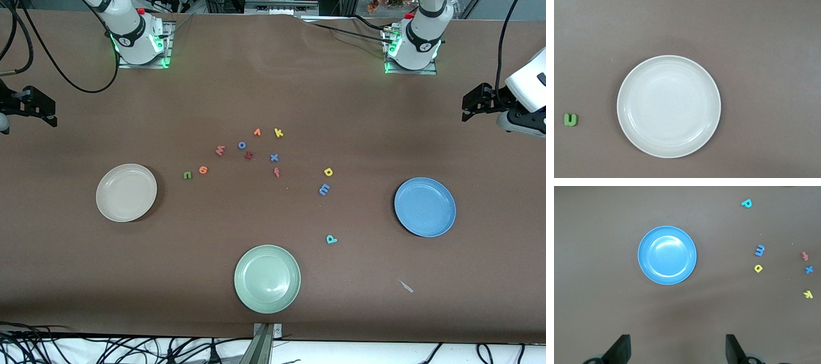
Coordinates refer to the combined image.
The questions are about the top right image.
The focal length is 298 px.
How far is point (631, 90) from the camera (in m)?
0.575
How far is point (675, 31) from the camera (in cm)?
57.5
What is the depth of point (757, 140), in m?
0.605
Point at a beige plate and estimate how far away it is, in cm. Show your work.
Position in the image: (669, 106)
Edges: (616, 106), (721, 106)
Span in the image = 721 − 616 = 105 px
Real span ≈ 20.2 cm
Depth = focal length × real span ÷ span in the image = 298 × 20.2 ÷ 105 = 57.3 cm
